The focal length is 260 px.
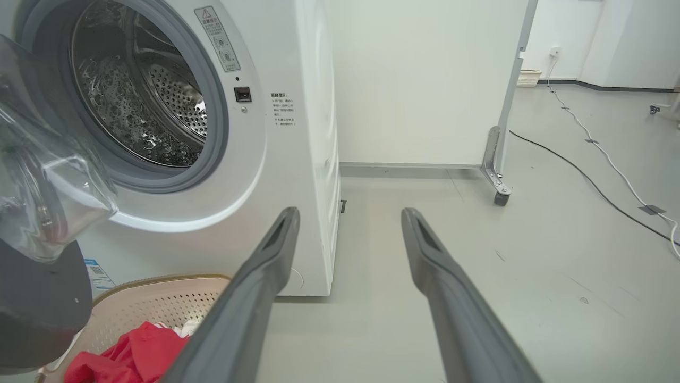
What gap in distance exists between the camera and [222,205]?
464 mm

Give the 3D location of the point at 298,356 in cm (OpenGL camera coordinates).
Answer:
(-7.6, -31.8, -49.6)

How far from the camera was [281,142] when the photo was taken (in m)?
0.377

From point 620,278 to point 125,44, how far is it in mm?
1330

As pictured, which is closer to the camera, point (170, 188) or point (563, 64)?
point (170, 188)

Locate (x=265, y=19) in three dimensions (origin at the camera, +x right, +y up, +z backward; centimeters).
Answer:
(-8.4, 19.5, -29.8)

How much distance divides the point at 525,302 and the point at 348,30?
85.5cm

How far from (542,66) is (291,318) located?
3289 millimetres

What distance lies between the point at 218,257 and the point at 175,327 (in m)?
0.180

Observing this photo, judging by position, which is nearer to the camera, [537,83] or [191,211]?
[191,211]

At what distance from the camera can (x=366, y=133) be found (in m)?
0.965

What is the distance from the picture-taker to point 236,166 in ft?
1.390

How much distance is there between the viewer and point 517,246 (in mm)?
725

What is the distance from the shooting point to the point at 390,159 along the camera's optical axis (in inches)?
40.11

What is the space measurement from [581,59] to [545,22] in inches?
21.59

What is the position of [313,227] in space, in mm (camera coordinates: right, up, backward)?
(-45, -68, -466)

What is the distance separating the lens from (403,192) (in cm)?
98.5

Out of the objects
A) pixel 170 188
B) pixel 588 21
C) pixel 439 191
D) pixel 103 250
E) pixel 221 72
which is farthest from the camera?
pixel 588 21

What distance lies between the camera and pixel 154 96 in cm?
69.5

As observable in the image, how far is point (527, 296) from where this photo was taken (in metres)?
0.587

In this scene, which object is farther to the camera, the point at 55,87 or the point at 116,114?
the point at 116,114

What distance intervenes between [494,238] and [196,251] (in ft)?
2.533

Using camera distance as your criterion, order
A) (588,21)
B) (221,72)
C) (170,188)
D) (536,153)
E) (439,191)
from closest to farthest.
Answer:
(221,72) → (170,188) → (439,191) → (536,153) → (588,21)
